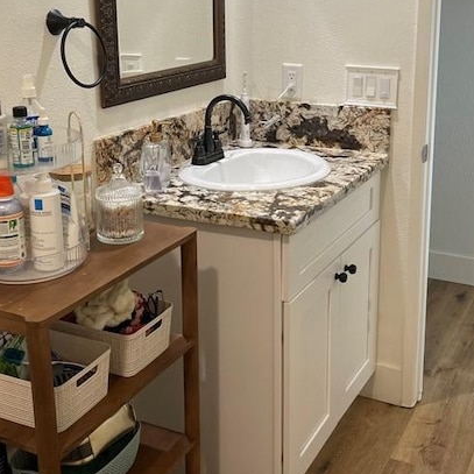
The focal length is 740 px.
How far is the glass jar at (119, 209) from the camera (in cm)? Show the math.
Endpoints: (118, 164), (120, 245)
Actual size ≈ 16.8 cm
Size in the image = sqrt((120 - 118)^2 + (245 - 164)^2) = 81 px
Distance from the camera = focal length * actual size / size in the image = 740 * 16.8 / 81 = 153.5 cm
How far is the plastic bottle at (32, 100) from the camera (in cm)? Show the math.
Endpoints: (22, 76), (38, 122)
Actual size ≈ 9.5 cm
Size in the image = sqrt((38 - 22)^2 + (122 - 76)^2) = 49 px
Distance from the camera = focal length * actual size / size in the image = 740 * 9.5 / 49 = 143.5 cm
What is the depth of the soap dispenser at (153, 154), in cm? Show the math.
Endpoints: (155, 123), (155, 193)
Actual size ≈ 18.8 cm
Size in the image = 193 - 123 = 70 px
Distance from the camera = focal length * actual size / size in the image = 740 * 18.8 / 70 = 198.7 cm
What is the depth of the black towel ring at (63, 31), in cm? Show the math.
Endpoints: (56, 9), (91, 89)
Actual size ≈ 20.1 cm
Size in the image = sqrt((91 - 56)^2 + (89 - 9)^2) = 87 px
Distance from the camera = focal length * actual size / size in the image = 740 * 20.1 / 87 = 171.0 cm
